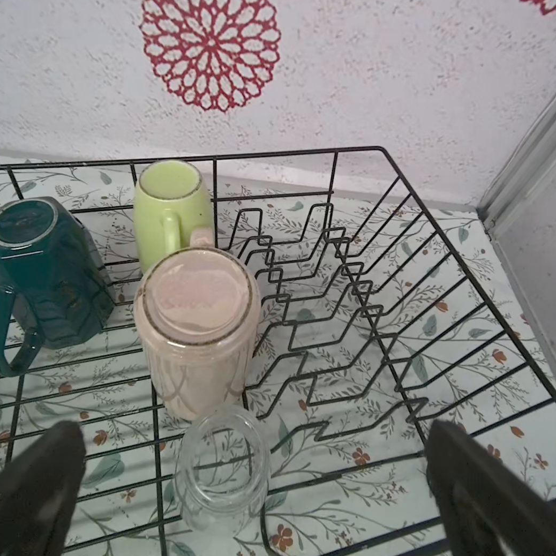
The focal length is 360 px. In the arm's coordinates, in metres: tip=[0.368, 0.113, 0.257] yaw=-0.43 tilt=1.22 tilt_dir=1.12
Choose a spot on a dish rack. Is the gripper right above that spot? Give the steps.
Dish rack: pixel (352, 505)
Spot straight below the gripper: (231, 543)
Offset right in the image ≈ 0.099 m
Offset up in the image ≈ 0.024 m
Image right, in the arm's axes = (cos(yaw), sin(yaw)) = (cos(-0.43), sin(-0.43)) = (0.909, -0.417)
Image up, in the arm's axes = (-sin(yaw), cos(yaw)) = (0.417, 0.909)
Move = offset right · image right + offset up · image up = 0.099 · (0.909, -0.417) + 0.024 · (0.417, 0.909) = (0.100, -0.019) m
Goal = tip + move = (0.368, 0.113) + (0.100, -0.019) = (0.468, 0.094) m
Length of the move = √(0.100² + (-0.019)²) = 0.102 m
Lined up (within 0.02 m)? 0.102 ≥ 0.02, so no
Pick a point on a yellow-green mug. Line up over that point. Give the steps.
Yellow-green mug: pixel (173, 209)
Spot straight below the gripper: (231, 543)
Offset right in the image ≈ -0.062 m
Offset up in the image ≈ 0.203 m
Image right, in the arm's axes = (cos(yaw), sin(yaw)) = (cos(-0.43), sin(-0.43)) = (0.909, -0.417)
Image up, in the arm's axes = (-sin(yaw), cos(yaw)) = (0.417, 0.909)
Move = offset right · image right + offset up · image up = -0.062 · (0.909, -0.417) + 0.203 · (0.417, 0.909) = (0.028, 0.210) m
Goal = tip + move = (0.368, 0.113) + (0.028, 0.210) = (0.396, 0.323) m
Length of the move = √(0.028² + 0.210²) = 0.212 m
Lined up already (within 0.02 m)? 0.212 ≥ 0.02, so no
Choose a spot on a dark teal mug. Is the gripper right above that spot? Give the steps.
Dark teal mug: pixel (41, 257)
Spot straight below the gripper: (231, 543)
Offset right in the image ≈ -0.148 m
Offset up in the image ≈ 0.142 m
Image right, in the arm's axes = (cos(yaw), sin(yaw)) = (cos(-0.43), sin(-0.43)) = (0.909, -0.417)
Image up, in the arm's axes = (-sin(yaw), cos(yaw)) = (0.417, 0.909)
Move = offset right · image right + offset up · image up = -0.148 · (0.909, -0.417) + 0.142 · (0.417, 0.909) = (-0.075, 0.191) m
Goal = tip + move = (0.368, 0.113) + (-0.075, 0.191) = (0.293, 0.304) m
Length of the move = √((-0.075)² + 0.191²) = 0.205 m
Lined up (within 0.02 m)? 0.205 ≥ 0.02, so no
